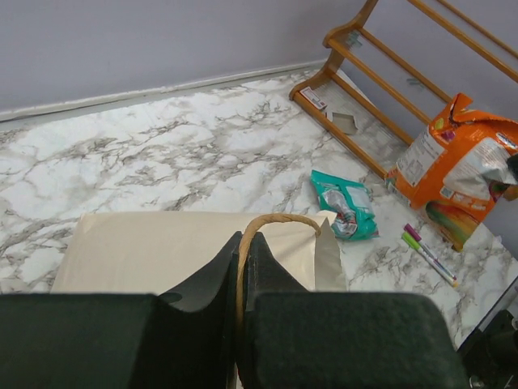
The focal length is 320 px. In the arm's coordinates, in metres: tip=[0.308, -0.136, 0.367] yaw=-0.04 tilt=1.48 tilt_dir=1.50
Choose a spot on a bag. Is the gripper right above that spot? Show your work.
Bag: pixel (452, 174)
Where the gripper would land: (183, 355)
Gap right in the image ≈ 0.241 m
Gap up in the image ≈ 0.141 m
Image right, in the arm's axes = (cos(yaw), sin(yaw)) = (cos(-0.04), sin(-0.04)) = (0.999, -0.040)
Image up, in the arm's axes = (-sin(yaw), cos(yaw)) = (0.040, 0.999)
Move = gap right × image right + gap up × image up = 0.241 × (0.999, -0.040) + 0.141 × (0.040, 0.999) = (0.246, 0.131) m
Target = tip + move = (0.308, -0.136) + (0.246, 0.131) = (0.554, -0.005) m
Length of the move = √(0.246² + 0.131²) = 0.279 m
Lined up (within 0.02 m)? 0.279 ≥ 0.02, so no
